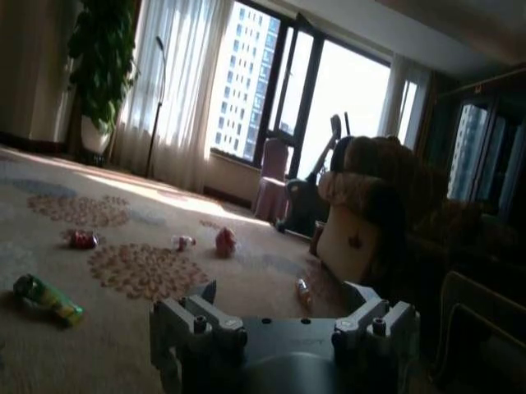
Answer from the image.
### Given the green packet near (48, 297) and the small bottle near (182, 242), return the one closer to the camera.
The green packet is nearer the lens.

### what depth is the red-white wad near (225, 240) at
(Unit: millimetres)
Roughly 1864 mm.

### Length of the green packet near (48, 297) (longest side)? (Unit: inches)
That's around 9.9 in.

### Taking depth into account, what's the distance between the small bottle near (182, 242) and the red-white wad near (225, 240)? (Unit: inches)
Roughly 11.8 in in a straight line.

